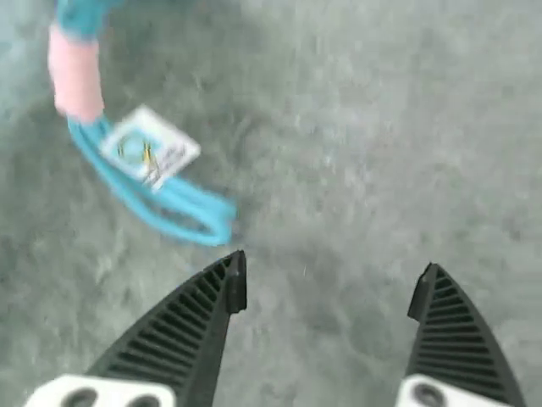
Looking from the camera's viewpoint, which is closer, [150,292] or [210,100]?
[150,292]

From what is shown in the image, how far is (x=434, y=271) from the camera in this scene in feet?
0.388

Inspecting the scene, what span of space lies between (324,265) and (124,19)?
0.635 feet

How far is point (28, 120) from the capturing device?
21.3 centimetres

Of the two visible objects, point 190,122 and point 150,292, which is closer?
point 150,292

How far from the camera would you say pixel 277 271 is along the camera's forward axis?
0.196 meters

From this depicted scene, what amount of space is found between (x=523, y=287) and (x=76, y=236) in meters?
0.234

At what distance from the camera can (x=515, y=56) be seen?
0.805ft

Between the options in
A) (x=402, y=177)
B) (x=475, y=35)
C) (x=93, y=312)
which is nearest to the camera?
(x=93, y=312)

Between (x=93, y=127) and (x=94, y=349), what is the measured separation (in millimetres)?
109

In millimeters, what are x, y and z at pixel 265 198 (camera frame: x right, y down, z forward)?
(-7, -3, 208)

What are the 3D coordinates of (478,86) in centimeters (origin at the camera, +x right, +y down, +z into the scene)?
(12.4, -7.3, 23.8)

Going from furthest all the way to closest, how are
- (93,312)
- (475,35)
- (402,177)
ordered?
(475,35) → (402,177) → (93,312)

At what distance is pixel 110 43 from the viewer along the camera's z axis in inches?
9.13

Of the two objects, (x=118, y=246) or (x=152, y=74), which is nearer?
(x=118, y=246)

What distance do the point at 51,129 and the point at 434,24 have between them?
24.3 centimetres

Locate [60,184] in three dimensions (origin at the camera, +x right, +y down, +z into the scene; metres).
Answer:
(-0.116, -0.010, 0.204)

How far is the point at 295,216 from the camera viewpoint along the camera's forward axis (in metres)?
0.206

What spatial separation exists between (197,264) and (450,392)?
0.143 meters

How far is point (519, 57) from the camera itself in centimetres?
24.5

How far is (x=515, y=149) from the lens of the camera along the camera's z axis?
226 millimetres

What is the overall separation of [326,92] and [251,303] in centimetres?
13.0

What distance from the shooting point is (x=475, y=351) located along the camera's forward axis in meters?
0.089
